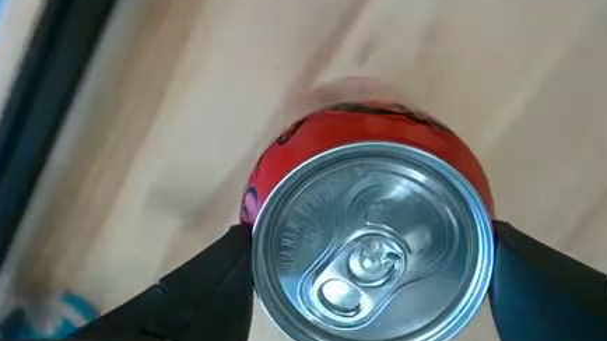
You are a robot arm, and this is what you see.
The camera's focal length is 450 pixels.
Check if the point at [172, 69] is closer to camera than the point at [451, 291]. No
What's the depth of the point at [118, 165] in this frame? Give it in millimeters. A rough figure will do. 228
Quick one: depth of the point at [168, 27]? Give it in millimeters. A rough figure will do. 205
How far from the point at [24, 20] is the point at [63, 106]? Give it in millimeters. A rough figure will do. 41
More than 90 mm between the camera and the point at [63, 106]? Yes
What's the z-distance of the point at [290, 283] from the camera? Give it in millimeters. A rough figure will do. 93
